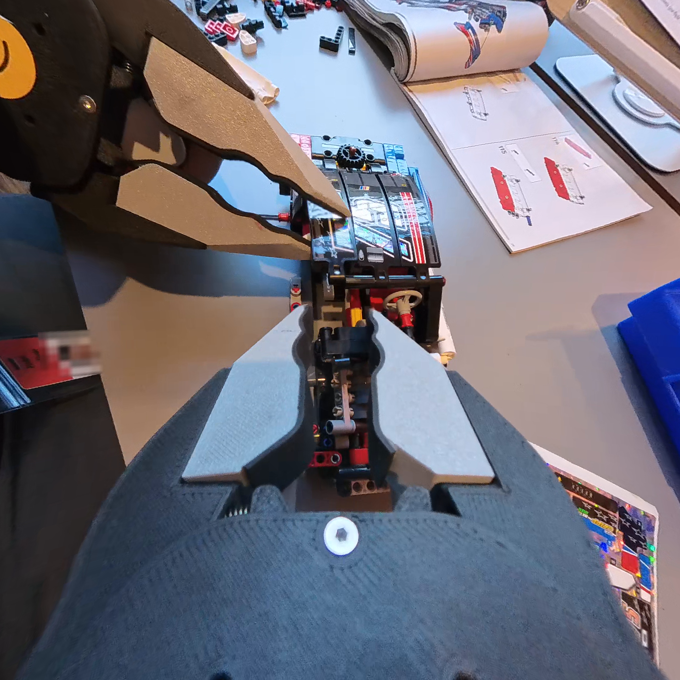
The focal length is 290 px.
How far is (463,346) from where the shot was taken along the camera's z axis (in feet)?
0.739

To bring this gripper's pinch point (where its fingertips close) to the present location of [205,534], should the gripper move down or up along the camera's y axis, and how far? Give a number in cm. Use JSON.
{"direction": "down", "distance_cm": 4.8}

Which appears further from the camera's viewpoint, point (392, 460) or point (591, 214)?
point (591, 214)

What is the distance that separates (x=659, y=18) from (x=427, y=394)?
1.605ft

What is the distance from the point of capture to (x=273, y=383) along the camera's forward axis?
8.9 centimetres

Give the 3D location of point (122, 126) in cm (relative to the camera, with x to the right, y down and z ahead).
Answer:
(-10.0, -9.8, 13.1)

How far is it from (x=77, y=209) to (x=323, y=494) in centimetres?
19.3

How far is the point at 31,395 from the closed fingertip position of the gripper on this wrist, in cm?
23.8

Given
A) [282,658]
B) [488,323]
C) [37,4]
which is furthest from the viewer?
[488,323]

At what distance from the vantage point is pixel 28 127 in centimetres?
11.4

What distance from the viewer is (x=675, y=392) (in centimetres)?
20.4

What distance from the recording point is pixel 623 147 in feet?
1.186

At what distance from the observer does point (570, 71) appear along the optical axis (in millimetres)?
403

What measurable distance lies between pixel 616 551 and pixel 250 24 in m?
0.574

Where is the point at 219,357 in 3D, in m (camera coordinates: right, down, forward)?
(-0.082, 0.012, 0.194)

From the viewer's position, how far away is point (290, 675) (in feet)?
0.119

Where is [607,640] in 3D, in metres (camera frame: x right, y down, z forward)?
(0.039, 0.044, 0.042)

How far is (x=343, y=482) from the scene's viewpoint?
154mm

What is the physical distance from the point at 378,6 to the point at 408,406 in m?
0.485

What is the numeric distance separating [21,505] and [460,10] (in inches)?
24.43

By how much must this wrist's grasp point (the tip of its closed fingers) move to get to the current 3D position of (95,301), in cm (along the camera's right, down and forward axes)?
(-16.6, -1.2, 4.1)

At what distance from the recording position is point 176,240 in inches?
5.52

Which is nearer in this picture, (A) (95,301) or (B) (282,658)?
(B) (282,658)

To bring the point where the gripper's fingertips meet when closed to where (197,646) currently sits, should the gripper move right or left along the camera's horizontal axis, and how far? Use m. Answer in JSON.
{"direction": "left", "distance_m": 0.019}

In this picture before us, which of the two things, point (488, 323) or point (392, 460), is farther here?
point (488, 323)

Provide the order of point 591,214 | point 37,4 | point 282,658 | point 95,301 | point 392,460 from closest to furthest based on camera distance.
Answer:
point 282,658 < point 392,460 < point 37,4 < point 95,301 < point 591,214

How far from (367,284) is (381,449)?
10.0 cm
